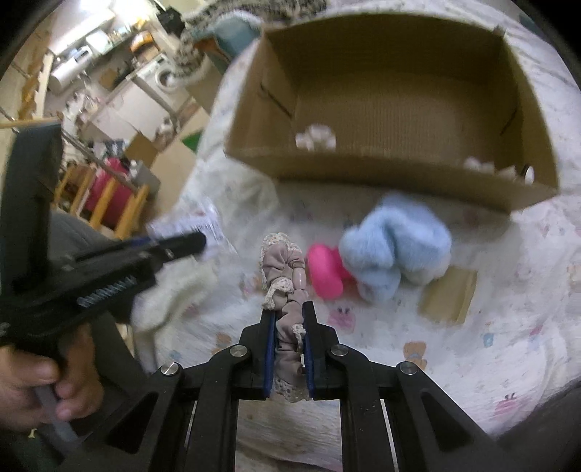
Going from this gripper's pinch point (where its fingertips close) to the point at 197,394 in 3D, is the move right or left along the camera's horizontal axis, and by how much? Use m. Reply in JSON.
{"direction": "left", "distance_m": 0.033}

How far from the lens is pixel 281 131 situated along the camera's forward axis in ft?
0.826

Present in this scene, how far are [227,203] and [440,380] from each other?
0.941ft

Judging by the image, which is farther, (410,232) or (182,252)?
(182,252)

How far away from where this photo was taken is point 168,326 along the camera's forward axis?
230 mm

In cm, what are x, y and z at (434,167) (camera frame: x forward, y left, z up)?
(10.8, -8.9, 5.2)

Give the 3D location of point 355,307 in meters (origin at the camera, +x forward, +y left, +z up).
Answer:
(0.175, -0.055, -0.046)

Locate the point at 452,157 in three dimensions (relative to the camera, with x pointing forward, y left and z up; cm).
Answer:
(17.4, -17.4, 10.0)

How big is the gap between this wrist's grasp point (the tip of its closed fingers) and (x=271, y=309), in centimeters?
2.5

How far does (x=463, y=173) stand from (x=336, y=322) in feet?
0.485

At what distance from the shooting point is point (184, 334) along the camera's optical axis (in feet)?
0.713

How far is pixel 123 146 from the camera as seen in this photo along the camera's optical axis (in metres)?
1.492

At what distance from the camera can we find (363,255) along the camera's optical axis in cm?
12.4

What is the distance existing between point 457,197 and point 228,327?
0.246m

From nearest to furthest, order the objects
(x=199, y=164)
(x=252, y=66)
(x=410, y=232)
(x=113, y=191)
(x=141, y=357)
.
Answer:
1. (x=410, y=232)
2. (x=252, y=66)
3. (x=141, y=357)
4. (x=199, y=164)
5. (x=113, y=191)

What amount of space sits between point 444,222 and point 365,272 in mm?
109

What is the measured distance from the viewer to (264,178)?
0.260 m

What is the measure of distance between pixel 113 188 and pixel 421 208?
1.632m

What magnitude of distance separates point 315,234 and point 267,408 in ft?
0.541

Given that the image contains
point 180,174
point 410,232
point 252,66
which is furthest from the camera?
point 180,174

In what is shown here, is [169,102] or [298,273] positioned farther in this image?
[169,102]

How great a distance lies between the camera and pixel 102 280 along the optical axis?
0.074 meters

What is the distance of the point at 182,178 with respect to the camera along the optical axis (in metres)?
1.345

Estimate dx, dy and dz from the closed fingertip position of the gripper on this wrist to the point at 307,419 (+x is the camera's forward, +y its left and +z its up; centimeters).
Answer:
(0.1, -1.2, -8.7)

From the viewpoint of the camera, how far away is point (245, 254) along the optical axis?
0.232 m

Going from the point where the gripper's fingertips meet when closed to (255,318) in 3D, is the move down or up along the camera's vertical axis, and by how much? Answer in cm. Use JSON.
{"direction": "down", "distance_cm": 2.6}

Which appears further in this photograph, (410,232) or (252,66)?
(252,66)
